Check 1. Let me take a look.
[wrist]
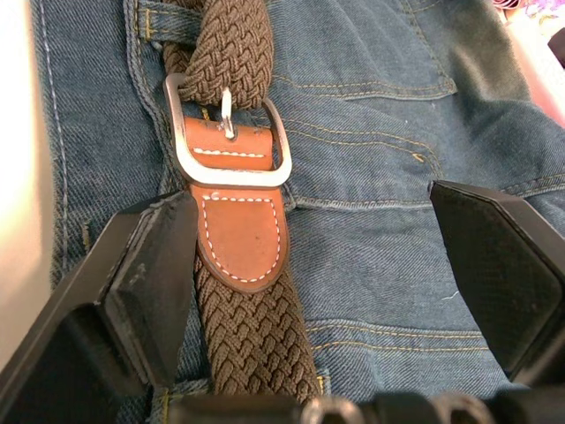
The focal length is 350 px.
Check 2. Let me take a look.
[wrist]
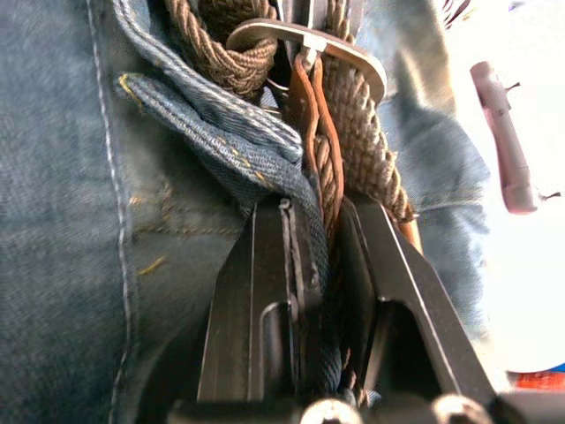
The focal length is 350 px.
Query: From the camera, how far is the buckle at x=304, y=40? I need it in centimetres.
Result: Its depth is about 8.6 centimetres.
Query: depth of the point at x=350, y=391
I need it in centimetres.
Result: That's 7.3 centimetres.
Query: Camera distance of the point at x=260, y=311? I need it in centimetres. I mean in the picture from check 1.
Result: The depth is 10.6 centimetres.
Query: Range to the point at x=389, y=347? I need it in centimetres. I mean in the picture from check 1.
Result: Approximately 14.4 centimetres.
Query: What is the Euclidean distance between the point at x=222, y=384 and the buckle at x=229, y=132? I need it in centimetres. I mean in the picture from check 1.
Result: Looks like 7.8 centimetres.
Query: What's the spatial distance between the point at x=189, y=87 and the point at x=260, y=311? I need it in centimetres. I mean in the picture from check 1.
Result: roughly 7.7 centimetres
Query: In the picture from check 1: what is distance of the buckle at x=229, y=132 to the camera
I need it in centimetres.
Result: Depth: 12.0 centimetres.
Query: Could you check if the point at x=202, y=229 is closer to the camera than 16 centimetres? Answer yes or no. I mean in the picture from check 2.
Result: yes
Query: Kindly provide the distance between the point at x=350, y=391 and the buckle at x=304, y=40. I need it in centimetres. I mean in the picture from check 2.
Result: Best guess: 8.2 centimetres.
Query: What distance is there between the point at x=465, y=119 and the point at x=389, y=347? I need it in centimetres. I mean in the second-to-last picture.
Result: That's roughly 20.2 centimetres.
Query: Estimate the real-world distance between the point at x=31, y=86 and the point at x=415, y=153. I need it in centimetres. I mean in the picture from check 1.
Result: That's roughly 19.3 centimetres.
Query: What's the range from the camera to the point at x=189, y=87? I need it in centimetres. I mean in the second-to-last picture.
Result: It's roughly 11.8 centimetres from the lens.
